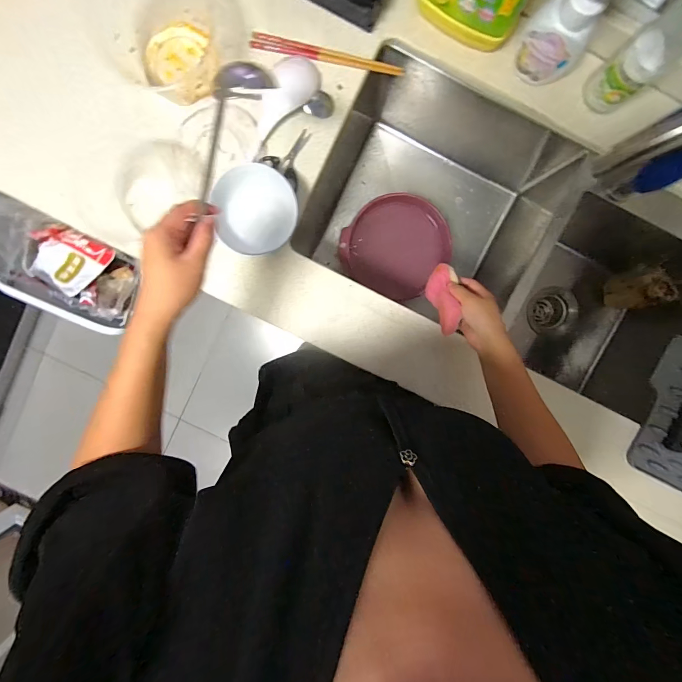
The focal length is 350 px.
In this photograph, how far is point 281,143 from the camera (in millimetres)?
533

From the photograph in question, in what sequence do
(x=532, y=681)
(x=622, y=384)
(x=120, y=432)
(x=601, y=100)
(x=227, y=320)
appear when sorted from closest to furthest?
(x=532, y=681), (x=120, y=432), (x=601, y=100), (x=622, y=384), (x=227, y=320)

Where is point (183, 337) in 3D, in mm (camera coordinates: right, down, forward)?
(-560, -12, 1230)

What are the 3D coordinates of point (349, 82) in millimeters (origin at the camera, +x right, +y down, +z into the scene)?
(13, -394, 525)

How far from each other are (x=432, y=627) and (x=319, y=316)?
0.446 metres

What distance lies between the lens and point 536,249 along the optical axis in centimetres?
57.6

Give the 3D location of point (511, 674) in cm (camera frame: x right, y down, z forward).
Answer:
(7.7, 15.0, 15.5)

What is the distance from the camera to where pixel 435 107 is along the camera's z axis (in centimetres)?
65.6

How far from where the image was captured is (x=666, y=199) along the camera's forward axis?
0.574 m

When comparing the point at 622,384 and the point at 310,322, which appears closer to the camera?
the point at 310,322

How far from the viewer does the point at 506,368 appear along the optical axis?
45.6 centimetres

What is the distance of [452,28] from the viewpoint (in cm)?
49.5

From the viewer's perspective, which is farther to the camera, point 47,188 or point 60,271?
point 60,271

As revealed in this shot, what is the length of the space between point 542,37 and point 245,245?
48.8cm

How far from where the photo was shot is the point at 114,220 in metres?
0.546

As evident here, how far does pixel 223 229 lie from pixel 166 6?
326 mm

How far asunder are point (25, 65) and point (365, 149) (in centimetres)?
57.8

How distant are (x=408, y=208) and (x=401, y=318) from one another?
10.15 inches

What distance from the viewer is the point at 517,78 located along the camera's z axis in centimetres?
52.8

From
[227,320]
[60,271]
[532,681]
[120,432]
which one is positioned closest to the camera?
[532,681]

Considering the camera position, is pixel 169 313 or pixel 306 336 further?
pixel 306 336

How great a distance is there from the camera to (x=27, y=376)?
1.408 m

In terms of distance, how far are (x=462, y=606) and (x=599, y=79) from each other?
686 millimetres
